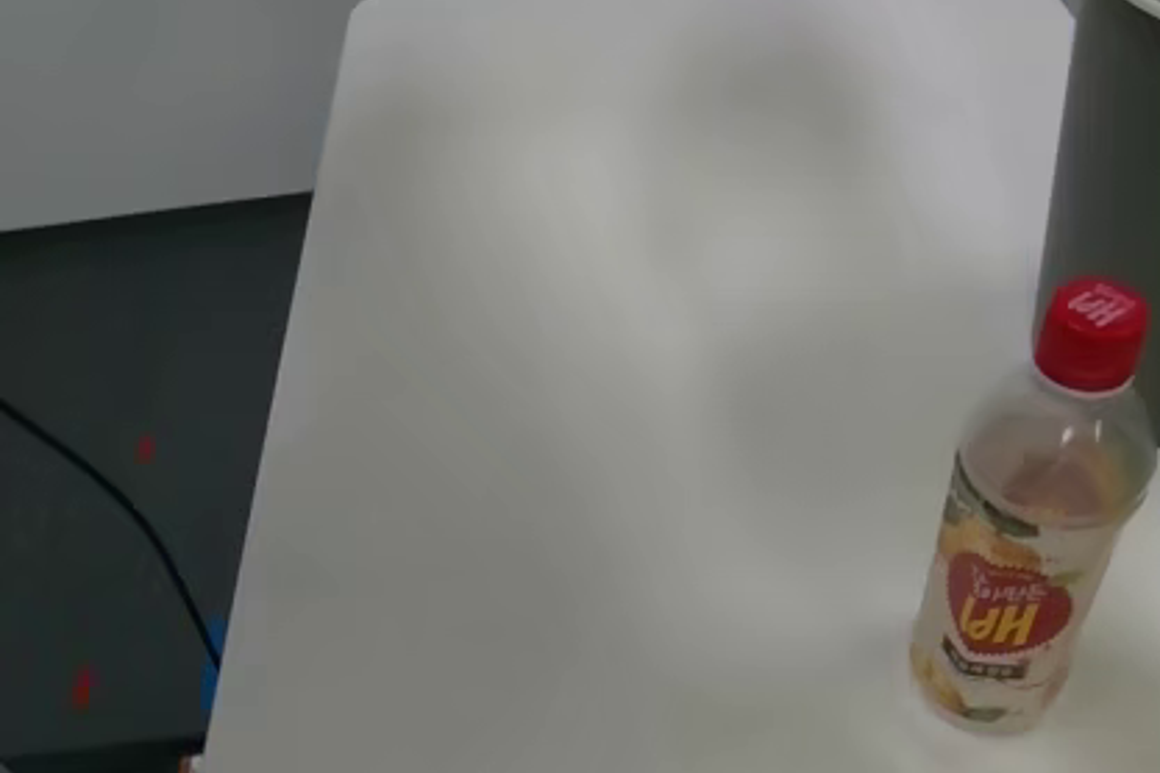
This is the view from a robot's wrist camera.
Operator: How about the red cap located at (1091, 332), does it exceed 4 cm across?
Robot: Nope.
